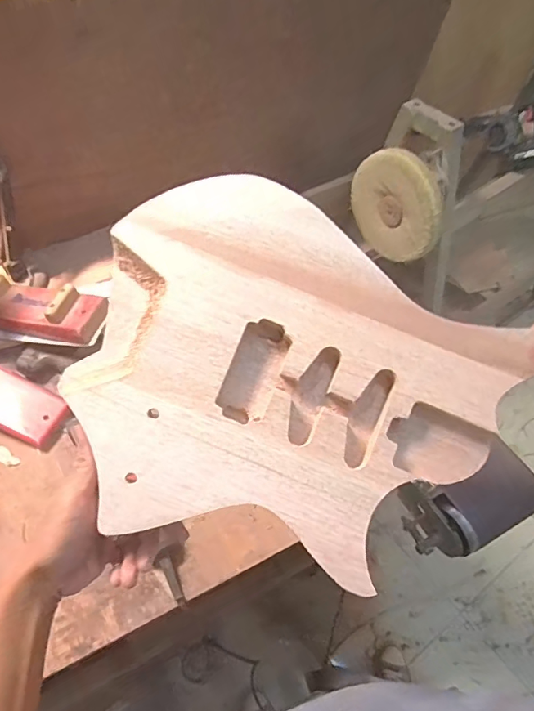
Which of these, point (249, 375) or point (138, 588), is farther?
point (138, 588)

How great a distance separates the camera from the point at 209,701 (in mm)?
1152

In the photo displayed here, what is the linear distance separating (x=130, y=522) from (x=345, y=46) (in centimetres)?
123.0

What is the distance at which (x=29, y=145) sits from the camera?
35.82 inches

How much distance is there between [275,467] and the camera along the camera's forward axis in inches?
14.35

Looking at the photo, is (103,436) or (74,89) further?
(74,89)

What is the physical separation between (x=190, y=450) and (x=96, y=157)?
0.822m

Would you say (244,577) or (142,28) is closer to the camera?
(142,28)

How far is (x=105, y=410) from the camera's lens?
0.364 metres

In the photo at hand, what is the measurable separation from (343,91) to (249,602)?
1.367m

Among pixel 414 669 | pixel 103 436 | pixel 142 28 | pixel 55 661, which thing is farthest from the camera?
pixel 414 669

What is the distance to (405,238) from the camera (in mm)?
1206

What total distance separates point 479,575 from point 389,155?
1.166 metres

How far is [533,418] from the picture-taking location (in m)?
1.624

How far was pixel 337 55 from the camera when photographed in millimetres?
1205

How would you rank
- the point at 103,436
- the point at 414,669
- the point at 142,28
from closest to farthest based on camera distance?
the point at 103,436
the point at 142,28
the point at 414,669

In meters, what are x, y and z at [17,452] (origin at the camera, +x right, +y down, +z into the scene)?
(-0.443, 0.173, 0.821)

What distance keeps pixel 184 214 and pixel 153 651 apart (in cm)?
123.7

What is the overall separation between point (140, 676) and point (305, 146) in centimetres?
148.2

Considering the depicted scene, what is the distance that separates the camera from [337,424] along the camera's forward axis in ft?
1.224

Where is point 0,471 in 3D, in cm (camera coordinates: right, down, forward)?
(-46.3, 20.2, 80.0)

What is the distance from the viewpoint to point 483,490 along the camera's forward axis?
1.767ft

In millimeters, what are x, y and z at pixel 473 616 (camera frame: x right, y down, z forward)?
(580, 737, 1298)
